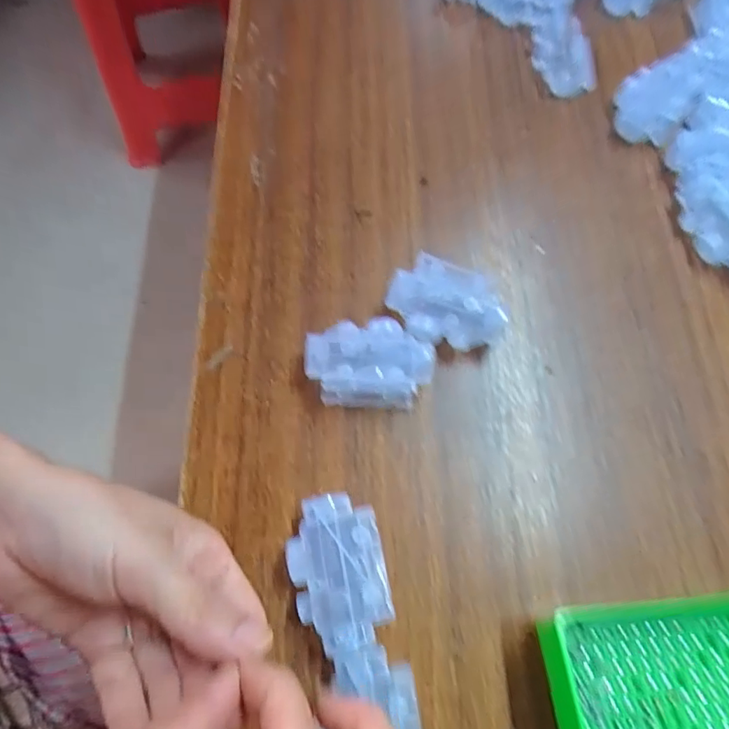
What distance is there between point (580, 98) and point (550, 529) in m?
0.301

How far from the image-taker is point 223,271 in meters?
0.326

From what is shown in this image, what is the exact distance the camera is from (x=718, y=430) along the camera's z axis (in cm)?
30.2

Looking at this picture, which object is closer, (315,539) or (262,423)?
(315,539)

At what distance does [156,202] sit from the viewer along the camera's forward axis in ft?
3.899

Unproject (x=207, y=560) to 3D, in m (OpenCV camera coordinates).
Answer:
(-0.067, 0.084, 0.224)

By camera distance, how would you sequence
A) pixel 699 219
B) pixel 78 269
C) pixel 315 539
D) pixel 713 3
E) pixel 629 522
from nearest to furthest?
pixel 315 539 < pixel 629 522 < pixel 699 219 < pixel 713 3 < pixel 78 269

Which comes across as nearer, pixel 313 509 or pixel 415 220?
pixel 313 509

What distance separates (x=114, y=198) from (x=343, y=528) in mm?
1182

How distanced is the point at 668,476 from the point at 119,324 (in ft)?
4.289

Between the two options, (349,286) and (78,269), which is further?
(78,269)

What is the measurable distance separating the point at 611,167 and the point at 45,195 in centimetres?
122.9

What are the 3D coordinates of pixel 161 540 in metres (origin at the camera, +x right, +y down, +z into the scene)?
(-0.082, 0.071, 0.210)

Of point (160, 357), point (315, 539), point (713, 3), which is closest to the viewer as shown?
point (315, 539)

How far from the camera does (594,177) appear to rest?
0.364 m

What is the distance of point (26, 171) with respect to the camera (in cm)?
114.0

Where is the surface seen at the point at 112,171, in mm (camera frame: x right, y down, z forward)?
(-547, -418, 1131)

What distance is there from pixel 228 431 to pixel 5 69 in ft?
3.719

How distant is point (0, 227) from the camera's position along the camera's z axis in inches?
47.67

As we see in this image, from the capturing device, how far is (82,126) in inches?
41.51

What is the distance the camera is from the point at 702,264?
338 mm

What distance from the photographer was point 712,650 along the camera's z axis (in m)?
0.249

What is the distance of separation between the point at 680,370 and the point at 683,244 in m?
0.090
